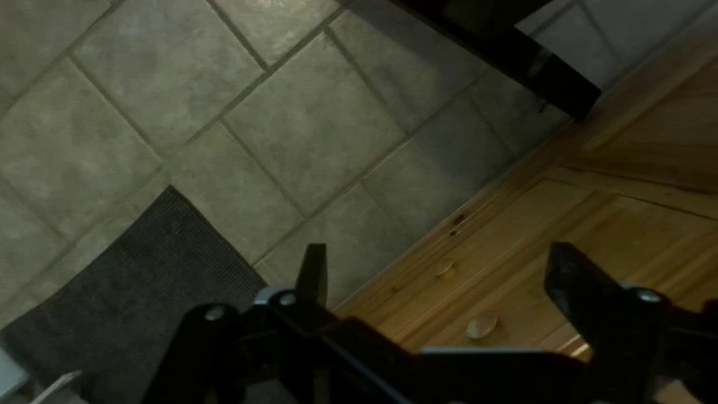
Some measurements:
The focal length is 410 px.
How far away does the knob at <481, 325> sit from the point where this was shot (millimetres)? 525
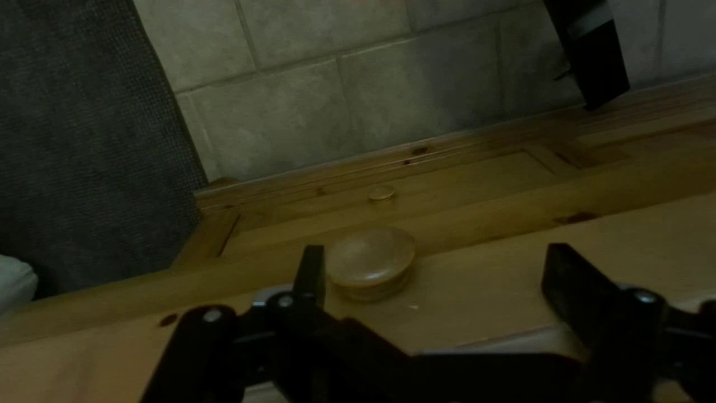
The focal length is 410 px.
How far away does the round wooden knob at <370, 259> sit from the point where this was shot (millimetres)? 190
